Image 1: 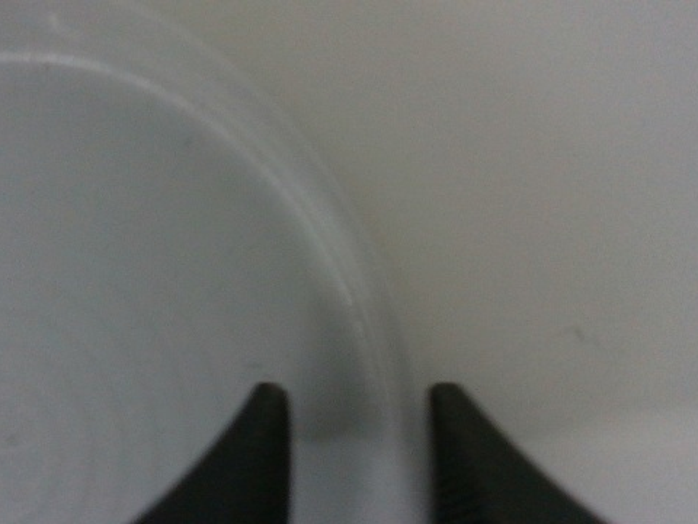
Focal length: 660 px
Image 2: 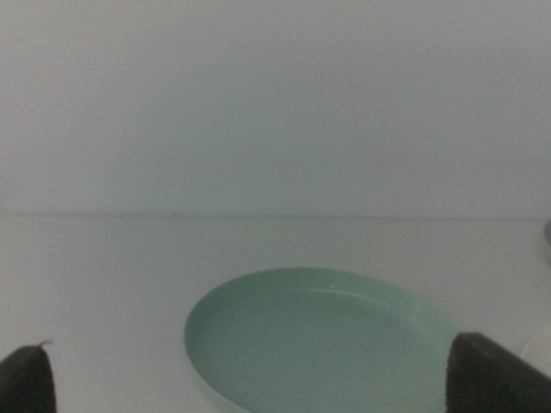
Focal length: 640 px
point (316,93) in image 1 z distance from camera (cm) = 12.3
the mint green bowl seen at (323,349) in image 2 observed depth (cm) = 44.5
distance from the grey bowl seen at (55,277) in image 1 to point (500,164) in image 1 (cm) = 8.6
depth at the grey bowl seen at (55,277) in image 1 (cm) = 12.4
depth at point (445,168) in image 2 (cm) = 64.6
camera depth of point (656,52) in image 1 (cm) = 11.7
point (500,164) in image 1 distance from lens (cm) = 12.0
